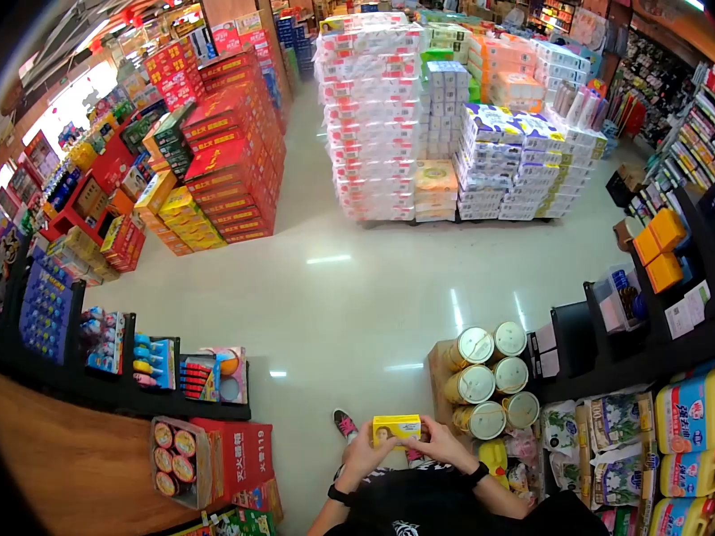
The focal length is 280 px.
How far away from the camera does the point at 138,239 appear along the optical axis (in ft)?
6.47

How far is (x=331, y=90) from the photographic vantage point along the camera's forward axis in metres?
1.01

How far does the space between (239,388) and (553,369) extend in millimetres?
1434

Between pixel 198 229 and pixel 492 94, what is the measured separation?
2.11m

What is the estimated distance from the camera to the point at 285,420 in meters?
1.33

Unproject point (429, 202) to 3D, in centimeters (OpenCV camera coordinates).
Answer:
(46.5, -42.7, 171.1)

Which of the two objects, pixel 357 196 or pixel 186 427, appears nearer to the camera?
pixel 186 427

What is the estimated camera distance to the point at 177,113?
1383 millimetres

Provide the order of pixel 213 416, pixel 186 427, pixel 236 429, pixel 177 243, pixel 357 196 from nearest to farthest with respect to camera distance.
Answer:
pixel 186 427
pixel 236 429
pixel 213 416
pixel 357 196
pixel 177 243

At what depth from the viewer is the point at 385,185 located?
1.43 metres

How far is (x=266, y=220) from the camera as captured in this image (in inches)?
73.84

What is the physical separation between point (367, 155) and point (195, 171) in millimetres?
1035

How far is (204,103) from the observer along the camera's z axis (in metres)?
1.38

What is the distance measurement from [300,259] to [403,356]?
1.03m

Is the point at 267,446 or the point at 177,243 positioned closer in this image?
the point at 267,446

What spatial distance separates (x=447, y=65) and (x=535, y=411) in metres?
1.62

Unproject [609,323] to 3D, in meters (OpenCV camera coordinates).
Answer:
(0.652, 0.144, 0.476)

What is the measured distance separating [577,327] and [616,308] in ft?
0.61

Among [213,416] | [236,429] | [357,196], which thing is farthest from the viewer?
[357,196]

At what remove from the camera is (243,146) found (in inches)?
56.56

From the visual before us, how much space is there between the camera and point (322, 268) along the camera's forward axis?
199.3 cm

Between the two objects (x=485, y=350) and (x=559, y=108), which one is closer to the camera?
(x=485, y=350)

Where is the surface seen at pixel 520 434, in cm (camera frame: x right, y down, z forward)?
(74.0, 77.6, 93.0)
